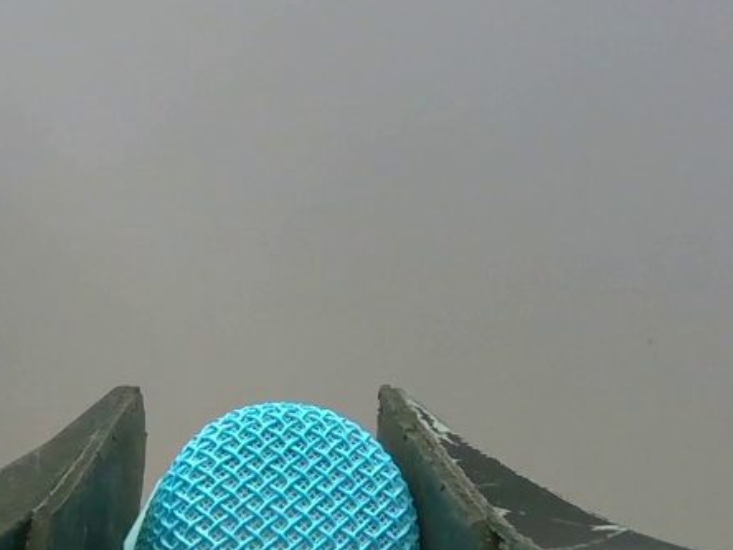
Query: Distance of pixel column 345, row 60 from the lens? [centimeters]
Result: Around 49.8 centimeters.
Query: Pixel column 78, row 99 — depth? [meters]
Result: Around 0.561 meters.
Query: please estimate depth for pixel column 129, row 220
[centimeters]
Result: Around 59.2 centimeters.
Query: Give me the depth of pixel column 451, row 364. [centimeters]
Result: Around 56.3 centimeters.
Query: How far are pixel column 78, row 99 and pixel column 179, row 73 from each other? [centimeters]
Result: Around 9.7 centimeters.
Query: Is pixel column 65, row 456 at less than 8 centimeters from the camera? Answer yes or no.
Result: No.
